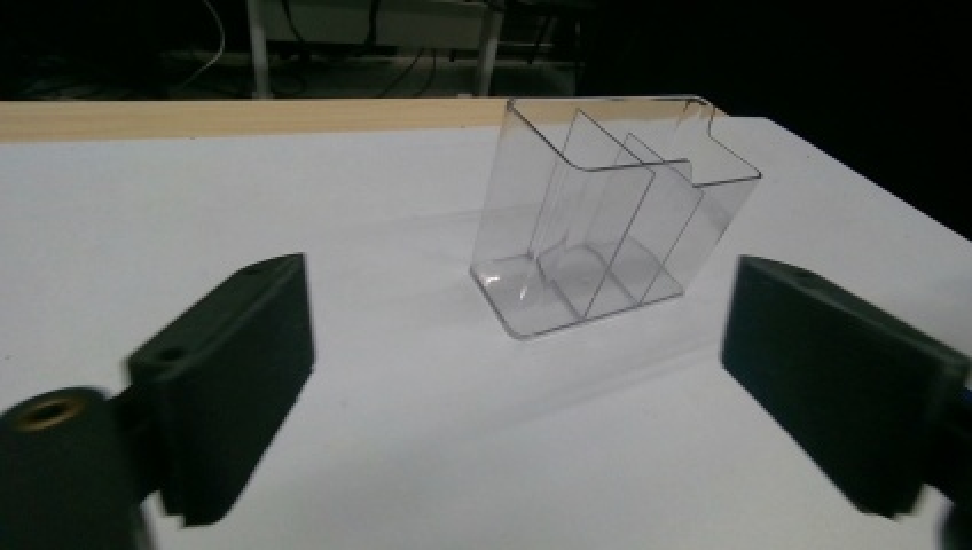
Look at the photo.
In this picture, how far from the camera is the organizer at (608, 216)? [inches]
It's 8.4 in away.
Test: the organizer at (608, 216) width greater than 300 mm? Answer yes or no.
No.
